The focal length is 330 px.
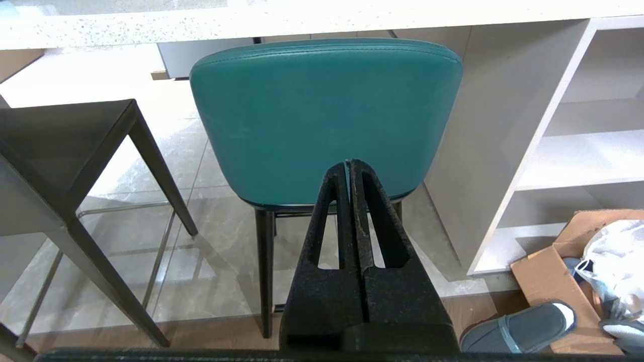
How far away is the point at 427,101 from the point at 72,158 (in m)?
0.673

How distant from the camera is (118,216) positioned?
1265mm

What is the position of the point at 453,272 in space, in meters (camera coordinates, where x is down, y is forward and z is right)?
(0.293, 1.051, 0.425)

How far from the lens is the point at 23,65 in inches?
93.72

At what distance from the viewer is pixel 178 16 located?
16.78 inches

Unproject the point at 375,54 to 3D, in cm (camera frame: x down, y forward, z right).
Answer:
(-13.6, 34.4, 5.6)

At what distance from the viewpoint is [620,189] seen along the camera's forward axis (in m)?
1.020

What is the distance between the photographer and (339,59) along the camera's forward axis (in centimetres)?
34.5

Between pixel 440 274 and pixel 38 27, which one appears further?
pixel 440 274

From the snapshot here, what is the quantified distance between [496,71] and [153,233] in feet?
3.961

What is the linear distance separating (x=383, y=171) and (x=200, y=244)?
2.893 feet

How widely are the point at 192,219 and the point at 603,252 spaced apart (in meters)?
1.208

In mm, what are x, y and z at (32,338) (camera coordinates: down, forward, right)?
(451, 935, -836)

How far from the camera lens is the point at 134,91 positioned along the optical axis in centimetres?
204.8

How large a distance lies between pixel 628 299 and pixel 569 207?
409mm

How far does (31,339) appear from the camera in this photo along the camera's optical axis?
93.0 cm

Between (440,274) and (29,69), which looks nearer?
(440,274)

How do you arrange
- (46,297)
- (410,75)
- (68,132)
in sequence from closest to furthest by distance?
(410,75)
(68,132)
(46,297)

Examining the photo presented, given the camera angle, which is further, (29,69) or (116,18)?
(29,69)

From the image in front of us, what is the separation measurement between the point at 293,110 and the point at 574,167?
0.706 meters

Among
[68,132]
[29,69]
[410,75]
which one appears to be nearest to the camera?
[410,75]

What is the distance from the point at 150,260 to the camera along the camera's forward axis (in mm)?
1114

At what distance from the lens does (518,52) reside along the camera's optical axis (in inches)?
25.03
